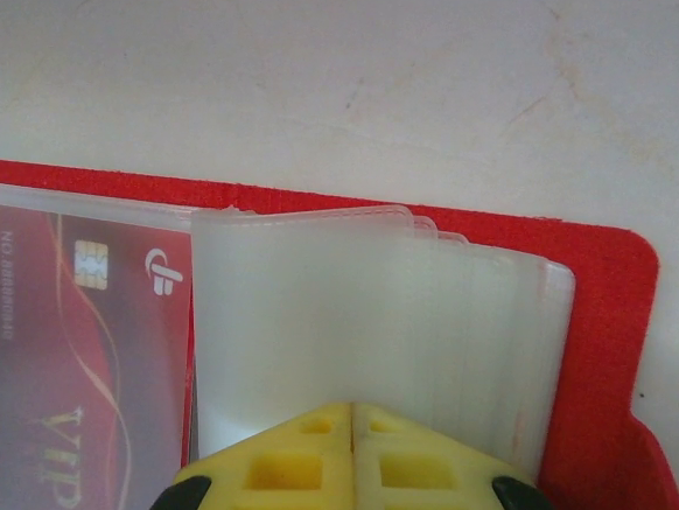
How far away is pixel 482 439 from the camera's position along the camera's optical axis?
0.270 ft

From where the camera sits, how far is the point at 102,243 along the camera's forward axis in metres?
0.114

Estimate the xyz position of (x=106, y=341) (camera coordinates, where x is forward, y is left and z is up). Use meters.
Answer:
(0.115, 0.059, -0.022)

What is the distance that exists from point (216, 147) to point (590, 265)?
8.6cm

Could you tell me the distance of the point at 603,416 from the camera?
7.5 cm

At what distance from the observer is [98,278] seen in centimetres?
11.5

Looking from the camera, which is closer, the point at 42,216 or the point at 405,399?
the point at 405,399

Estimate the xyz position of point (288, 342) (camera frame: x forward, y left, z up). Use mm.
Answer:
(92, 10, -18)

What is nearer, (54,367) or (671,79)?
(671,79)

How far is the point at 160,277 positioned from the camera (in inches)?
4.22

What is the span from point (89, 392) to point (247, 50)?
94 millimetres

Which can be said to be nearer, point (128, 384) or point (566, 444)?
point (566, 444)

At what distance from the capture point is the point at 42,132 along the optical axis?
0.476ft

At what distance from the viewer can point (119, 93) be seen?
0.417 feet

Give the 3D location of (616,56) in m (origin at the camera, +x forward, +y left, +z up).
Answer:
(0.073, -0.045, 0.032)

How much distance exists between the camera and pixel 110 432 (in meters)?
0.117

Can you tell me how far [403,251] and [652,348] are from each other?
0.145 feet

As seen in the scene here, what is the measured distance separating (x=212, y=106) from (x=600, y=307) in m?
0.094

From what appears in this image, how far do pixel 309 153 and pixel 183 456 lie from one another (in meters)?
0.078

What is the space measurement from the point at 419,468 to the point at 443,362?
1.9 cm

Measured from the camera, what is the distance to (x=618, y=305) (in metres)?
0.074
